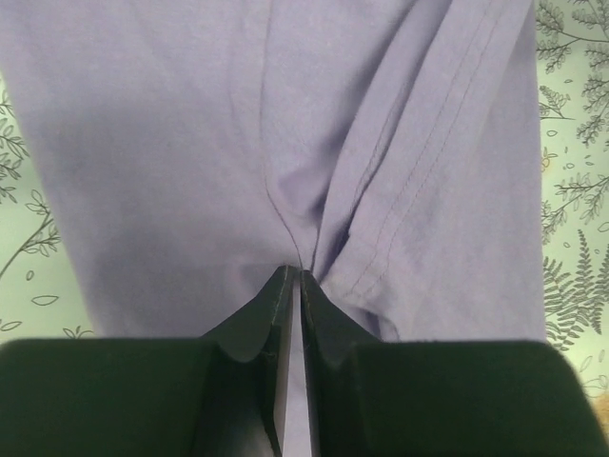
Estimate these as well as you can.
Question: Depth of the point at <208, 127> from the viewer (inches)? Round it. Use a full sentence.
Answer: The image puts the point at <208, 127> at a depth of 6 in.

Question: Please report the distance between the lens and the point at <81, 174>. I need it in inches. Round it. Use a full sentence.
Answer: The image puts the point at <81, 174> at a depth of 5 in.

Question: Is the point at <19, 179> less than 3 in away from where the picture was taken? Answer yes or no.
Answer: No.

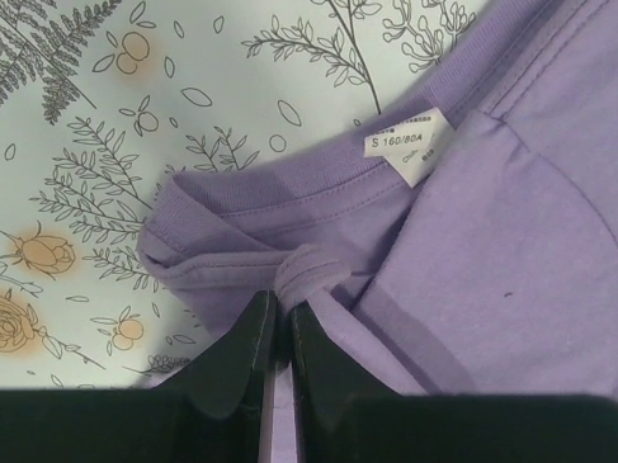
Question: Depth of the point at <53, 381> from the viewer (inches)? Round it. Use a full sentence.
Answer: The image puts the point at <53, 381> at a depth of 8 in.

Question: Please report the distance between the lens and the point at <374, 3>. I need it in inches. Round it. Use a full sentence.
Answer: The image puts the point at <374, 3> at a depth of 6 in.

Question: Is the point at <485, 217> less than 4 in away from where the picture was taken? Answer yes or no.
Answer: No.

